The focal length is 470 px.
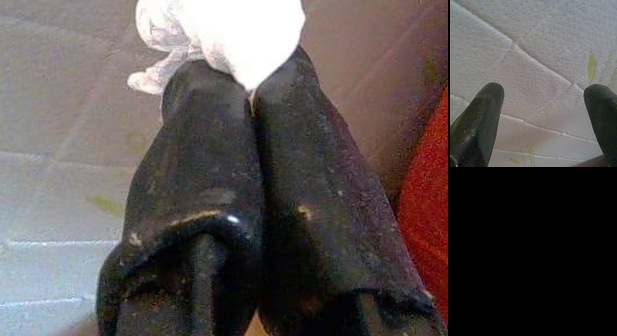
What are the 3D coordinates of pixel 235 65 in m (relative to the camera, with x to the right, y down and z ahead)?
(0.002, -0.016, 0.071)

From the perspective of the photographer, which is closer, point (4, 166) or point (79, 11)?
point (79, 11)

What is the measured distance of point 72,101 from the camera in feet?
0.903

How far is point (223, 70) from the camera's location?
73 millimetres

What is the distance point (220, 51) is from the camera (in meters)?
0.071

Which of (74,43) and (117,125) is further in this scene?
(117,125)

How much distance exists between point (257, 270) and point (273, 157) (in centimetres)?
1.5

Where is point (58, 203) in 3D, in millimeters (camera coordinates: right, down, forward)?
(-122, 26, 347)

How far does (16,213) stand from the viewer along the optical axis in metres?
0.339

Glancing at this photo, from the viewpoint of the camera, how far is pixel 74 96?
0.272 metres

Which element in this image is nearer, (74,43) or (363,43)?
(74,43)

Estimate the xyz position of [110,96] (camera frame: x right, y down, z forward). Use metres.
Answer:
(-0.070, -0.044, 0.282)

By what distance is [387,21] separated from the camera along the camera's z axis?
1.049 ft

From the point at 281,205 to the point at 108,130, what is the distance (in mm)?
262

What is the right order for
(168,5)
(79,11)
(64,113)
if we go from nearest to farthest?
(168,5) → (79,11) → (64,113)

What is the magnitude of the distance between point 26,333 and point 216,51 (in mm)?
508

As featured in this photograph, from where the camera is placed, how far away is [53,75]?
255 mm

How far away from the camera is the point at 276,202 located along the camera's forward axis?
0.193 ft

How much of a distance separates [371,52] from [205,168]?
1.038ft

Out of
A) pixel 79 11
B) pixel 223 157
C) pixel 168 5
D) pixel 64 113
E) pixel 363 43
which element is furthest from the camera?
pixel 363 43

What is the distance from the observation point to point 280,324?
6.3cm

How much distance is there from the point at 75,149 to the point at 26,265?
5.68 inches

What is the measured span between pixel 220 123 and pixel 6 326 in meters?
0.488
